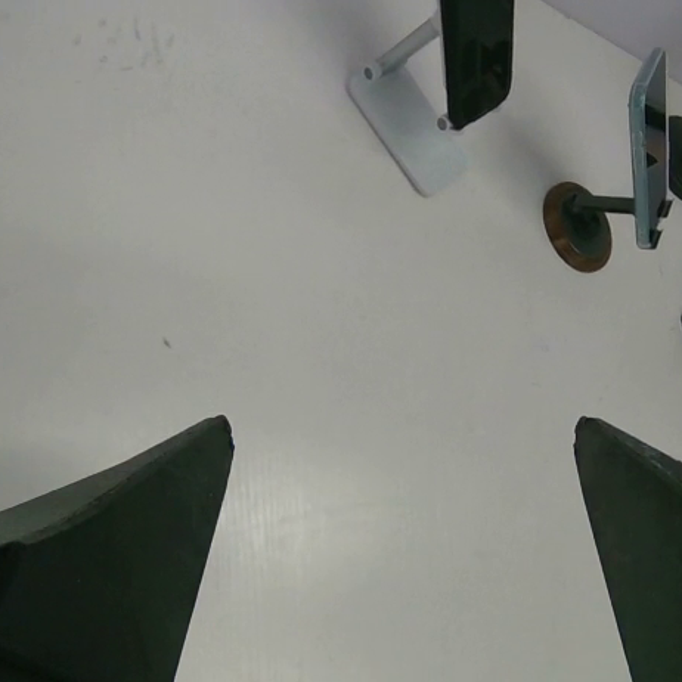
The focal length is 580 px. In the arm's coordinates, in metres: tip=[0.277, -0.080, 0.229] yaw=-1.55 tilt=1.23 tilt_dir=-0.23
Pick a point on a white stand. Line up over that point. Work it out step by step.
White stand: pixel (386, 95)
Going straight down, the gripper lands at: (186, 478)
Error right in the image ≈ 0.124 m
Error up in the image ≈ 0.309 m
Image right, in the arm's axes = (cos(yaw), sin(yaw)) = (cos(-1.55), sin(-1.55)) = (0.021, -1.000)
Image up, in the arm's axes = (-sin(yaw), cos(yaw)) = (1.000, 0.021)
Move = error right * image right + error up * image up = 0.124 * (0.021, -1.000) + 0.309 * (1.000, 0.021) = (0.312, -0.118) m
New position = tip + move = (0.277, -0.080) + (0.312, -0.118) = (0.589, -0.198) m
Length of the move = sqrt(0.312^2 + (-0.118)^2) = 0.334 m
Lined up to begin with (within 0.02 m)? 0.334 >= 0.02, so no
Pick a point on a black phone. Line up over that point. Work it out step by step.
Black phone: pixel (474, 25)
Going straight down, the gripper lands at: (186, 478)
Error right in the image ≈ 0.123 m
Error up in the image ≈ 0.287 m
Image right, in the arm's axes = (cos(yaw), sin(yaw)) = (cos(-1.55), sin(-1.55)) = (0.021, -1.000)
Image up, in the arm's axes = (-sin(yaw), cos(yaw)) = (1.000, 0.021)
Move = error right * image right + error up * image up = 0.123 * (0.021, -1.000) + 0.287 * (1.000, 0.021) = (0.290, -0.117) m
New position = tip + move = (0.277, -0.080) + (0.290, -0.117) = (0.567, -0.197) m
Length of the move = sqrt(0.290^2 + (-0.117)^2) = 0.313 m
Lined up to begin with (within 0.02 m)? 0.313 >= 0.02, so no
